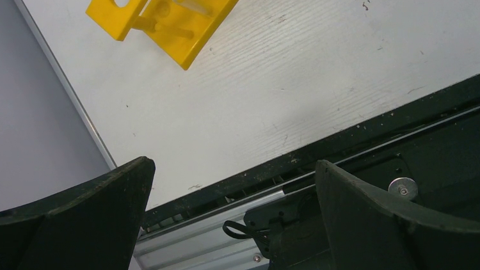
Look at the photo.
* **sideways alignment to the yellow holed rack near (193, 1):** Left: 40mm.
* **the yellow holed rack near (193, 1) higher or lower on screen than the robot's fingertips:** Higher.
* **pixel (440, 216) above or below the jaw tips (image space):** Below.
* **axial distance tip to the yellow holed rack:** 164mm.
